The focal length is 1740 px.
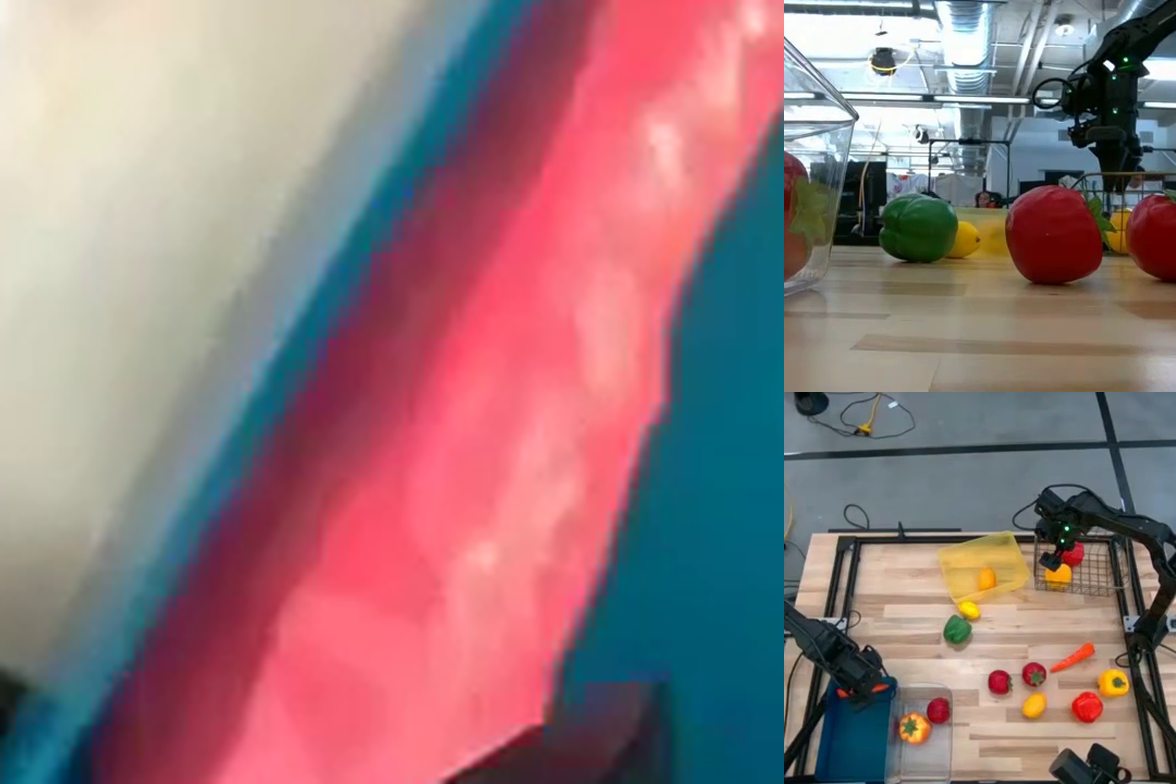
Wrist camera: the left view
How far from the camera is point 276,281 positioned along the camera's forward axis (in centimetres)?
16.0

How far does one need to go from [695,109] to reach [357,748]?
0.205 feet

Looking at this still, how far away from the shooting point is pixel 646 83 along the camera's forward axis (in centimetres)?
13.5

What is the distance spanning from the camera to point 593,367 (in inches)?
5.70

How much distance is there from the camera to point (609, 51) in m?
0.13

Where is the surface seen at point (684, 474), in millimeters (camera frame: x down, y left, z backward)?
(9, -32, -192)

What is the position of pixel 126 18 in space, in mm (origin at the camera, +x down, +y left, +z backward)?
(-33, 22, -170)

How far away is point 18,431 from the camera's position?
0.627ft

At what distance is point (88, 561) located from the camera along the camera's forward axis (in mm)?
199

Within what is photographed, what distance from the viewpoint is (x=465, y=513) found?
0.15m

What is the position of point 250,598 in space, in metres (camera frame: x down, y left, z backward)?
(0.018, 0.011, -0.158)

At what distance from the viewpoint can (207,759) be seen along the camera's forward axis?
16.0 cm

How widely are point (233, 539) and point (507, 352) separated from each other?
0.101 feet

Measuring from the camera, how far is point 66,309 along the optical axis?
7.25 inches

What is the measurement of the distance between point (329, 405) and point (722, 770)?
8.7 centimetres
